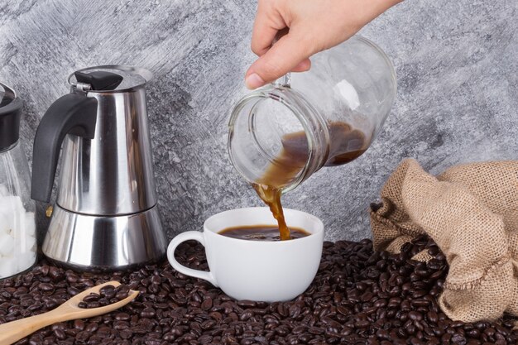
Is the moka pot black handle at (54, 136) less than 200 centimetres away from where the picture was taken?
yep

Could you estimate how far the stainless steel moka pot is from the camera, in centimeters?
104.2 centimetres

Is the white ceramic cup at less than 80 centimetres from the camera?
nope

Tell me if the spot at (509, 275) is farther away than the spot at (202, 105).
nope

